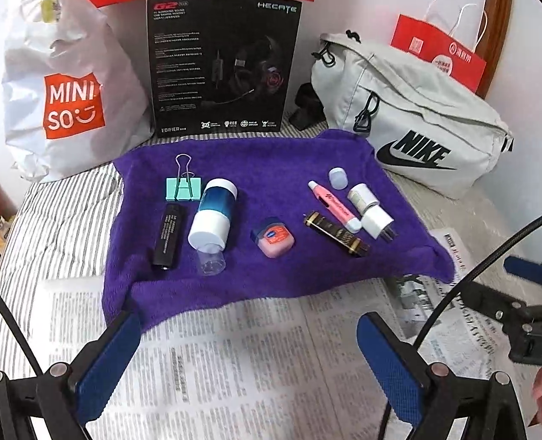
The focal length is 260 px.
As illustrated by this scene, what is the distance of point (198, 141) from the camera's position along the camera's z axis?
325 millimetres

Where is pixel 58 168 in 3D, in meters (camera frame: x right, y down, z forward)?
(-0.303, -0.082, 0.281)

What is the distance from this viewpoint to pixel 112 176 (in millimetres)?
318

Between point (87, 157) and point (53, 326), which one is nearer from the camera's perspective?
point (53, 326)

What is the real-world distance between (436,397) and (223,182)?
26.0 cm

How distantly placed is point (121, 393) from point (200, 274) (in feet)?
0.43

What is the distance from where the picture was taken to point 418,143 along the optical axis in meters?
0.35

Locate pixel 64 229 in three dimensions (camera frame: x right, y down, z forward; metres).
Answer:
(-0.251, 0.007, 0.246)

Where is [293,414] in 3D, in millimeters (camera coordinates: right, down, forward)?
(21, 152, 163)

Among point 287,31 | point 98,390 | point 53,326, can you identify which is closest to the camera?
point 98,390

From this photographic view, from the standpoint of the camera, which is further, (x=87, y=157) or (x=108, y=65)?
(x=87, y=157)

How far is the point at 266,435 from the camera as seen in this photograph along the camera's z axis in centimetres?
14.8

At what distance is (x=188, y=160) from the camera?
1.058 ft

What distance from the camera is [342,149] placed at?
37.6cm

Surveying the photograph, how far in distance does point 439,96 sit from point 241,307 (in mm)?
452

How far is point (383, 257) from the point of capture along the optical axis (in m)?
0.24

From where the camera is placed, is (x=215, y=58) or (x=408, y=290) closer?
(x=408, y=290)

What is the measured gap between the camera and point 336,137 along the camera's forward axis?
0.38 m

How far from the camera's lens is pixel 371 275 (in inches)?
9.85

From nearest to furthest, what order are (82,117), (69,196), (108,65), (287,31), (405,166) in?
1. (108,65)
2. (82,117)
3. (69,196)
4. (287,31)
5. (405,166)

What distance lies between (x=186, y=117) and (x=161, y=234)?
0.22m

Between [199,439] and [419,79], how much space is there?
52.9 cm

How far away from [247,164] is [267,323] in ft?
0.70
